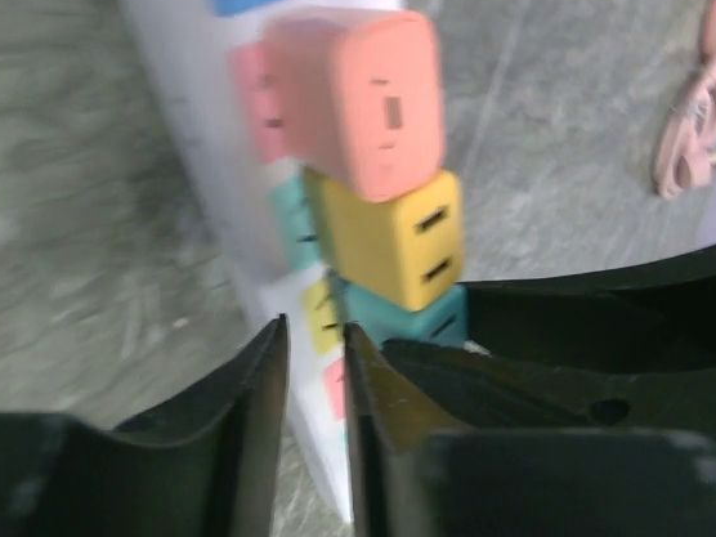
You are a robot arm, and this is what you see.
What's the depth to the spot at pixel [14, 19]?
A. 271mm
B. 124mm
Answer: B.
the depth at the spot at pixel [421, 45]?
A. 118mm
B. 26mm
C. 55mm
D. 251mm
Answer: A.
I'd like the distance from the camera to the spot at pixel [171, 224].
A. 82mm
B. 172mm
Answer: B.
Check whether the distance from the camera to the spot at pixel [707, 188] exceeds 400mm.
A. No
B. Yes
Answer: B.
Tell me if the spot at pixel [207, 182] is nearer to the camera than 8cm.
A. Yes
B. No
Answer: B.
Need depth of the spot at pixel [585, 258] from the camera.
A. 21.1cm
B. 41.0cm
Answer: B.
